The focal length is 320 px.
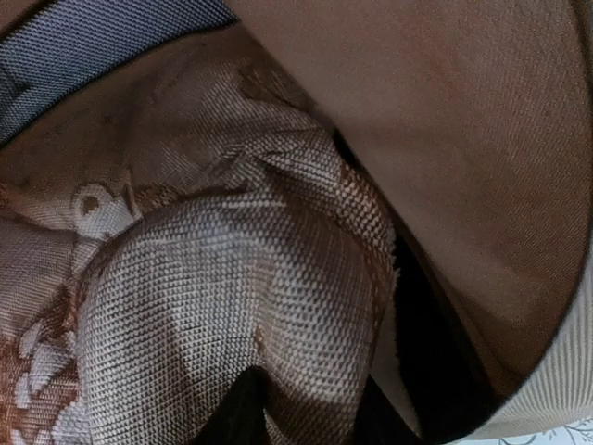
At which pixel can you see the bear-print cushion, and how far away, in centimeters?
(233, 307), 8.1 centimeters

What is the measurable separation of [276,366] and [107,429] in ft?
0.18

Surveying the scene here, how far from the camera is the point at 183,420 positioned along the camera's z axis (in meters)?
0.07

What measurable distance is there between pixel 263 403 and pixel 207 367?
0.061 ft

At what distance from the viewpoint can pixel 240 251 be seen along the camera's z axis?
0.08m

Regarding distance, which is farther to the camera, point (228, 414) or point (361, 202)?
point (361, 202)

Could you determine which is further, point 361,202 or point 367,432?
point 361,202

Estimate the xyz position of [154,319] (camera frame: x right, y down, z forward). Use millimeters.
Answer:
(-40, 27, 78)

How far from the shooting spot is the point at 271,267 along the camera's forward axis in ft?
0.25

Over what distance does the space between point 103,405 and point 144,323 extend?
0.097 ft

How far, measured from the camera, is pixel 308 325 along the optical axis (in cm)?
7.0

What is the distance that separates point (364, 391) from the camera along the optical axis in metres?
0.07

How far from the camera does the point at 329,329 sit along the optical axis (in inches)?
2.76

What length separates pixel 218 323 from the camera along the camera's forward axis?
8.0 cm

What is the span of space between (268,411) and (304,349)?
0.02m

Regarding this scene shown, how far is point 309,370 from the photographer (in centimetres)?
6.9

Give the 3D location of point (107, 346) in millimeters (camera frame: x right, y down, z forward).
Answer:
(-55, 36, 75)
